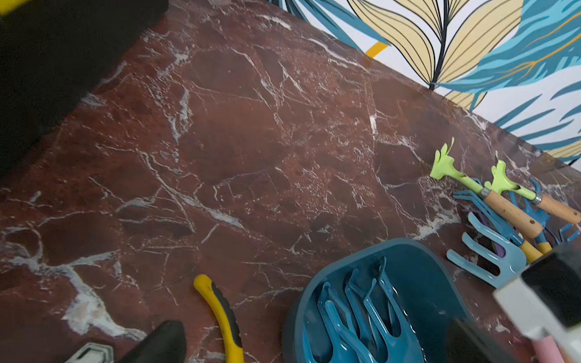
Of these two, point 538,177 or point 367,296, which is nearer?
point 367,296

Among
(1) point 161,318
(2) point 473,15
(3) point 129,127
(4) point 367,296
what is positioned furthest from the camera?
(2) point 473,15

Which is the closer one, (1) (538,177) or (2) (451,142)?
(2) (451,142)

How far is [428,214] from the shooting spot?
1.217 ft

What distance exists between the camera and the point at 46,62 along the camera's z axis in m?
0.207

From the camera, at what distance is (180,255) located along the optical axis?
244mm

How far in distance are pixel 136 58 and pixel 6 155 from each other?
152mm

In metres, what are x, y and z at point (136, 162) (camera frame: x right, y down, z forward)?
(-0.138, -0.016, 0.265)

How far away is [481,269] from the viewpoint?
0.343 metres

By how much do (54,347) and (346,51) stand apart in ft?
1.621

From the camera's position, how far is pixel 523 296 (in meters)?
0.150

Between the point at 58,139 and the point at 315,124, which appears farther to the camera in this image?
the point at 315,124

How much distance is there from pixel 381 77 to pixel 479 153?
231 mm

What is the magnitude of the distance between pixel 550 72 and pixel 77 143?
712 mm

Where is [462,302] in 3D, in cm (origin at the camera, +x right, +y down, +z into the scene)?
(15.6, 10.3, 24.1)

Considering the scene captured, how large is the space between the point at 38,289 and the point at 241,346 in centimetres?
14.1

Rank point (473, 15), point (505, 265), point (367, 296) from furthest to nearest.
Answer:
point (473, 15) > point (505, 265) > point (367, 296)

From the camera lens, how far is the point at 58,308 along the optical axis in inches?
8.05

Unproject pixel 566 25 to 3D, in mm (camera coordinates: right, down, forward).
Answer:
(450, -238, 406)

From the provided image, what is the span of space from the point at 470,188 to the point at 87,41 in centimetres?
48.5

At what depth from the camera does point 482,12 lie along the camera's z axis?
16.30 inches

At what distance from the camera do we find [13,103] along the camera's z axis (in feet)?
0.645

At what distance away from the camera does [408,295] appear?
0.922ft
